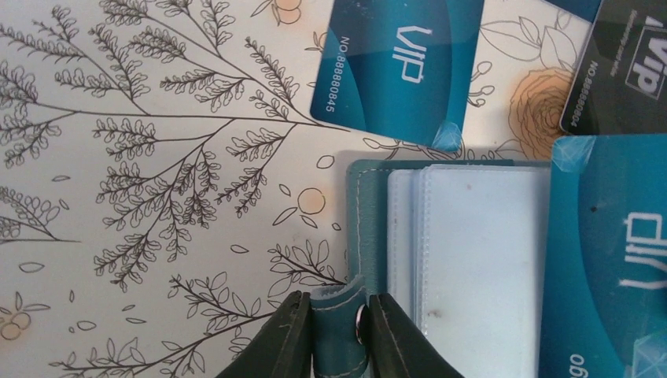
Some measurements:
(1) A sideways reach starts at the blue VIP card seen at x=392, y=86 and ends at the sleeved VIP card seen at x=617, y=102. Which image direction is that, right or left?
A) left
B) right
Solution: B
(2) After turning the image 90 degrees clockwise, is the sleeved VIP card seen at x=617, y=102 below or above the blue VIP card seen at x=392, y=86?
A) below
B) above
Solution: A
